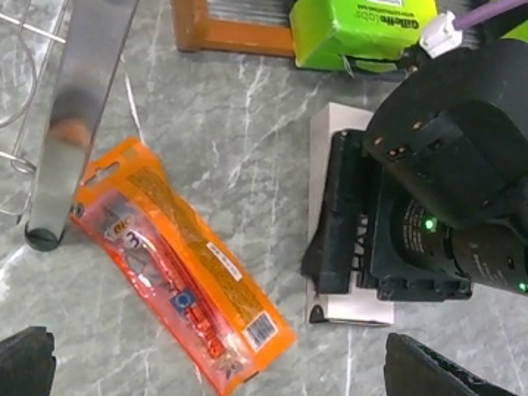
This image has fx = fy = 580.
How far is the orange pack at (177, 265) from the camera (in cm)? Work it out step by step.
Actual size ≈ 6.5 cm
Endpoints: (141, 296), (213, 235)
Size in the image = √((213 − 141)² + (296 − 235)²) = 94 px
Depth = focal length × actual size / size in the image = 580 × 6.5 / 94 = 40.1 cm
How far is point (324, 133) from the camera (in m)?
0.450
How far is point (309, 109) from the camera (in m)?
0.465
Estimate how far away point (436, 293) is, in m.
0.364
